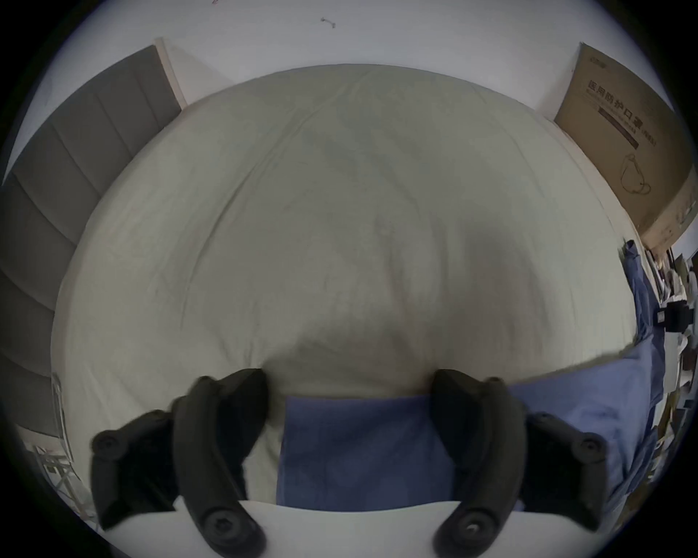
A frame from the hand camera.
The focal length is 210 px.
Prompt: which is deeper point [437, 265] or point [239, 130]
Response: point [239, 130]

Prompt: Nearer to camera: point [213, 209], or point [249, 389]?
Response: point [249, 389]

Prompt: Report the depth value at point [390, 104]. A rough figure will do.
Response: around 206 millimetres

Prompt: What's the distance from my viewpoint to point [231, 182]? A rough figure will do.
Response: around 147 millimetres

